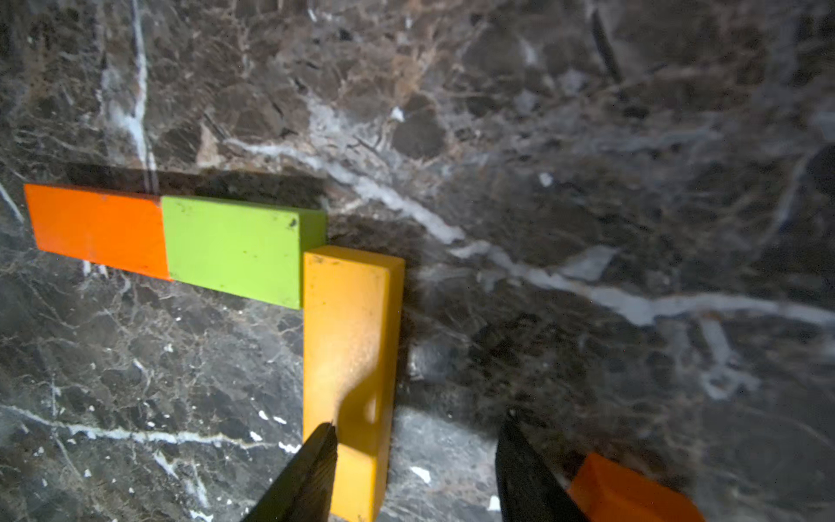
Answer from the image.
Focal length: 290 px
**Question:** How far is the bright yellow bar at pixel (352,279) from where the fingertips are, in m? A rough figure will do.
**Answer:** 0.05 m

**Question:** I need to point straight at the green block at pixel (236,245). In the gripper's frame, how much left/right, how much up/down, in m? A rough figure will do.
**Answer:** 0.06 m to the left, then 0.05 m up

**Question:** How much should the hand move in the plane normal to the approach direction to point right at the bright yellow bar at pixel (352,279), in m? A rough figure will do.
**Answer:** 0.02 m to the left, then 0.05 m up

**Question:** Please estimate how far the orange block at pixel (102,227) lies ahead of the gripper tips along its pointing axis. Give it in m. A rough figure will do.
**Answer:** 0.05 m

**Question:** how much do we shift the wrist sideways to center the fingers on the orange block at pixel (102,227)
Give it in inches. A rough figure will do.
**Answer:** 5 in to the left

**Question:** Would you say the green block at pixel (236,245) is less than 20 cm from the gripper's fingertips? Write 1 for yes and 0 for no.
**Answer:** 1

